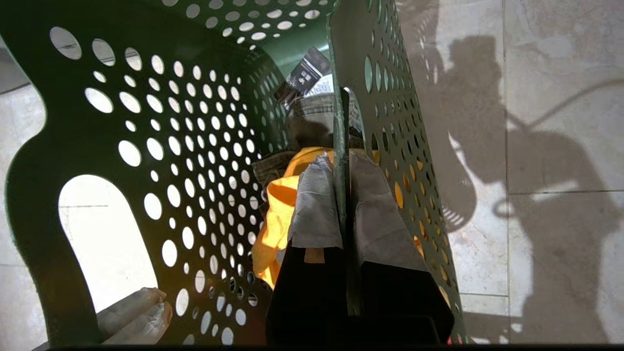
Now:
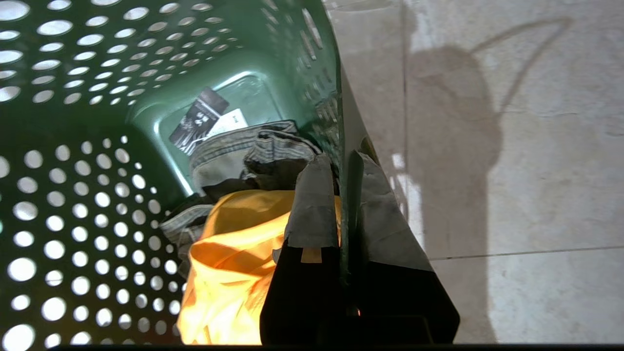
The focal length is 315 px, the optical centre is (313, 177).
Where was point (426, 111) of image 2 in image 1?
[522, 71]
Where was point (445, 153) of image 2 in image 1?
[540, 103]
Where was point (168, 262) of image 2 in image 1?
hidden
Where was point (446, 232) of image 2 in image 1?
[542, 169]
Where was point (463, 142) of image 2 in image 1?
[556, 93]
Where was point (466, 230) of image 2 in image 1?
[561, 168]
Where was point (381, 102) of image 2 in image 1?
[485, 66]
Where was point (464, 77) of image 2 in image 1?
[555, 42]
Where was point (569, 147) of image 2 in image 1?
out of view
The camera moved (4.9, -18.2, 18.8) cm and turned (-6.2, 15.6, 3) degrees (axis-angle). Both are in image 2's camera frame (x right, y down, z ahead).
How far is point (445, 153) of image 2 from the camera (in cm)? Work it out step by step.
Match in image 1: (540, 103)
Lens distortion: small
Corrected for the turn = (540, 103) rotated by (6.2, -15.6, -3) degrees = (429, 70)
Disparity in y = 70 - 153 = -83 px
Pixels from centre = 70 - 177 = -107 px
Depth = (focal length * move down - pixels from centre * move ahead) / disparity = (315 * (-18.2) - (-107) * 18.8) / (-83) = (-5733 - (-2011.6)) / (-83) = -3721.4 / (-83) = 44.8 cm
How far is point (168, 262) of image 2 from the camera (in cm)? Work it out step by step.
Match in image 1: hidden, so can't triangulate
Depth ~ 34.2 cm
